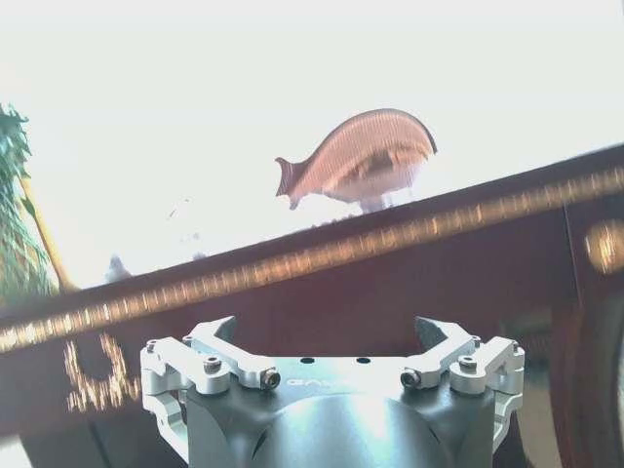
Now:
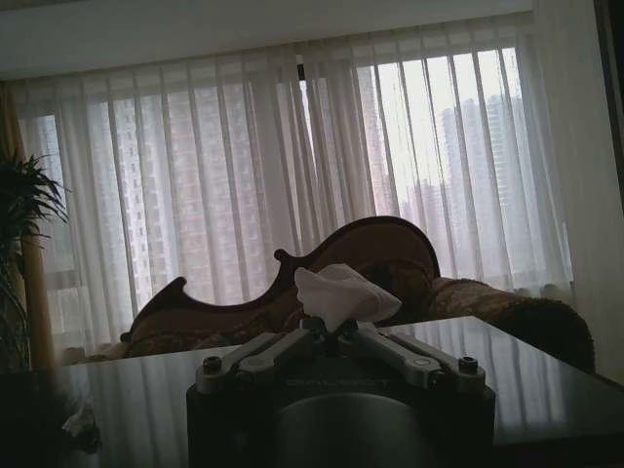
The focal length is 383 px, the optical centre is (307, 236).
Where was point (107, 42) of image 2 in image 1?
out of view
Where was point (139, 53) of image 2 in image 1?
out of view
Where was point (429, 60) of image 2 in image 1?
out of view
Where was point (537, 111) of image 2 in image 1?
out of view
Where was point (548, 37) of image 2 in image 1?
out of view
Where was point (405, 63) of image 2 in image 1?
out of view
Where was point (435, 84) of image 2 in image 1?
out of view
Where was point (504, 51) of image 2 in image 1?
out of view
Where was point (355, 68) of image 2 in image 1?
out of view
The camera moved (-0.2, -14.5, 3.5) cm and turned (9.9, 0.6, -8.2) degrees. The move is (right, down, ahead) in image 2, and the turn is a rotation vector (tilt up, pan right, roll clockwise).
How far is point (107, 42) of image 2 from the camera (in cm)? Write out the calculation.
In image 1: out of view, so can't triangulate
Estimated depth ≈ 215.7 cm
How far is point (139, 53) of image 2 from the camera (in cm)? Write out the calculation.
In image 1: out of view, so can't triangulate
Estimated depth ≈ 233.1 cm
